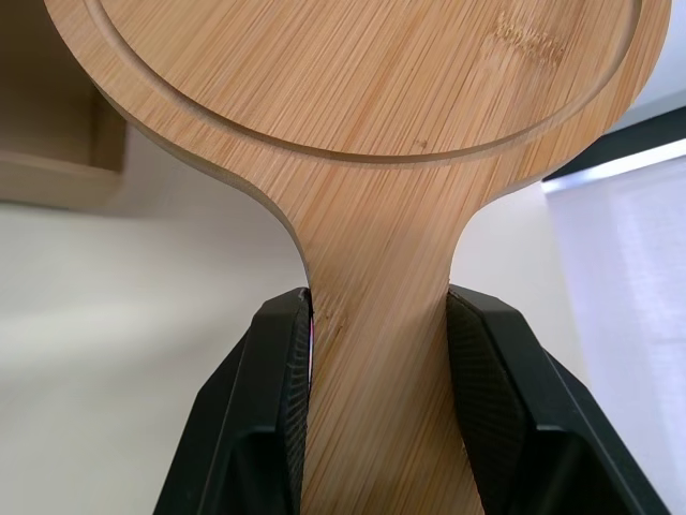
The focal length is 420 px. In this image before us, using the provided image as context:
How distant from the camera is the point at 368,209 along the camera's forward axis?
3.99 inches

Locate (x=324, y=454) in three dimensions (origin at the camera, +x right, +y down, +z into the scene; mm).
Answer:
(-4, 39, 84)

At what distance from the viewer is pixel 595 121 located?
11.3 centimetres

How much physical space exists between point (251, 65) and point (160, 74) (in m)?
0.023

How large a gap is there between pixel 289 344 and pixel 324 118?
0.062 meters

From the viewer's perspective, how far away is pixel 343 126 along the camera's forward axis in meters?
0.106

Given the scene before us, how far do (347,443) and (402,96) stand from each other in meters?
0.085

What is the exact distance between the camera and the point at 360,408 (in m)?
0.086

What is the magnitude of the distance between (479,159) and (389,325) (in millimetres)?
50

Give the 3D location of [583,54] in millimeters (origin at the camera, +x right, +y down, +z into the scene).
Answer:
(69, -58, 119)

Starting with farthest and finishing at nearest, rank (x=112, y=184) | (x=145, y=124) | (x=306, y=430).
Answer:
(x=112, y=184), (x=145, y=124), (x=306, y=430)

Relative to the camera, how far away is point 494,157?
0.108 meters

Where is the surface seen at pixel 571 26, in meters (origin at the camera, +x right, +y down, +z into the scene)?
(0.066, -0.068, 0.121)

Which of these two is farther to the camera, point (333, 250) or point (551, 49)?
point (551, 49)

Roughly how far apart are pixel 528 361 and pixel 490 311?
0.013 metres

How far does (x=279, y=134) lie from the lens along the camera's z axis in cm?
10.4

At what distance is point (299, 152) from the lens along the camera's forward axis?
0.104 m

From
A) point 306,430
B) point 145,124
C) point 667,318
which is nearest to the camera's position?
point 306,430

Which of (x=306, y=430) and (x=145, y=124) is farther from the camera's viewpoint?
(x=145, y=124)

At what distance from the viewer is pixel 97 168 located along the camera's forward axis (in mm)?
159

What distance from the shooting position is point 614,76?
11.8 centimetres
